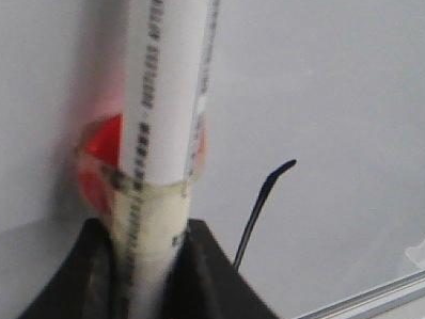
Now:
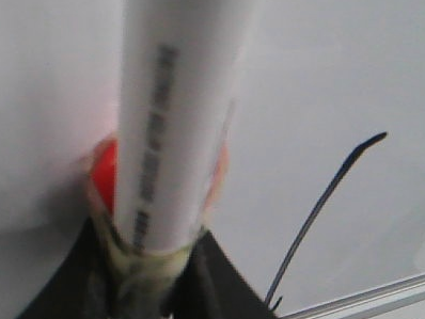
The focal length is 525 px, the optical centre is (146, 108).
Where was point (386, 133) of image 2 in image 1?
[294, 161]
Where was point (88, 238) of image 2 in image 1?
on the gripper
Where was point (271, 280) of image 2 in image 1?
hidden
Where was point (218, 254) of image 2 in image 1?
on the gripper
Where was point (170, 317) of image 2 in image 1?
on the gripper
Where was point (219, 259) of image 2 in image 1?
on the gripper
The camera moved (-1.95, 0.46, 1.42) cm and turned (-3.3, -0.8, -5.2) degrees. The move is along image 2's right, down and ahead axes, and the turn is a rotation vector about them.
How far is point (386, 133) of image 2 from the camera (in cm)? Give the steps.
Same point in image 1: (294, 161)
Lens distortion: small
Without the rotation = (294, 161) rotated by (3.3, 0.8, 5.2) degrees = (297, 144)
Disparity in x = 297 − 386 = -89 px
Pixels from centre = 297 − 146 = 151 px
Depth = (focal length × move right − pixels from centre × move ahead) / disparity = (525 × (-1.95) − 151 × 1.42) / (-89) = (-1023.75 − 214.42) / (-89) = -1238.17 / (-89) = 13.9 cm
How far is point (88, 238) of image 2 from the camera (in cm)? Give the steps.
Same point in image 1: it moves with the camera, so can't triangulate
Depth ≈ 10.1 cm
